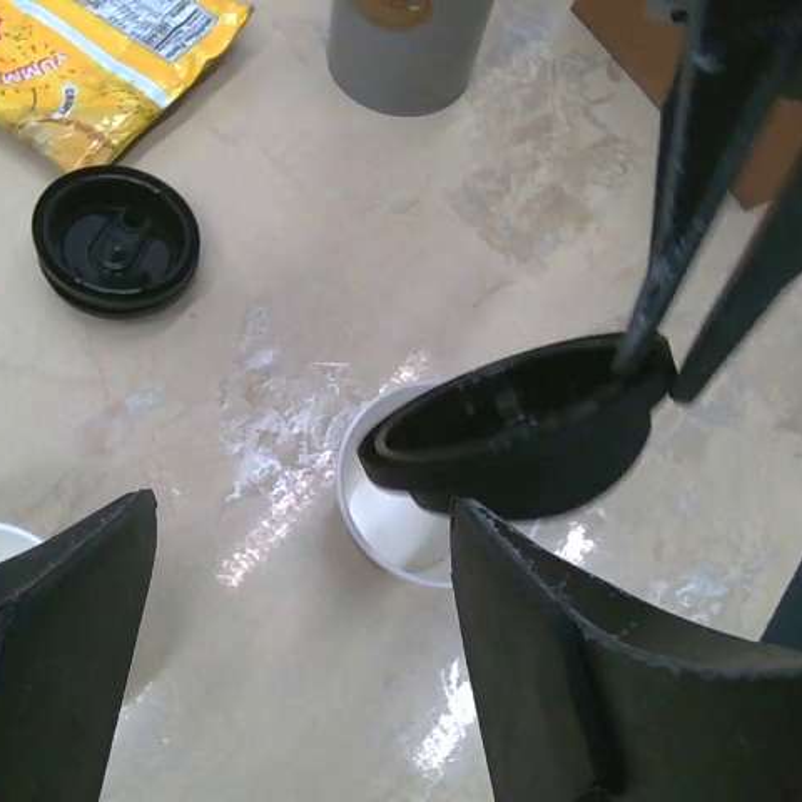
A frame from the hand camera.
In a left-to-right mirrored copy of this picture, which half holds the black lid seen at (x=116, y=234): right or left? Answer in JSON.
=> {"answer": "right"}
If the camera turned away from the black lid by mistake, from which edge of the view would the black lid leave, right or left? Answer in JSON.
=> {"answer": "left"}
